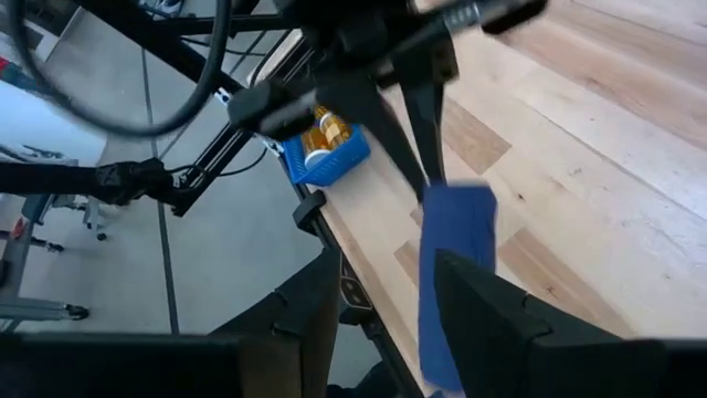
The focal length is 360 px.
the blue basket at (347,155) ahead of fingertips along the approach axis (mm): 381
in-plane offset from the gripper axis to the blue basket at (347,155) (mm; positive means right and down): -21, 57
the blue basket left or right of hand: left
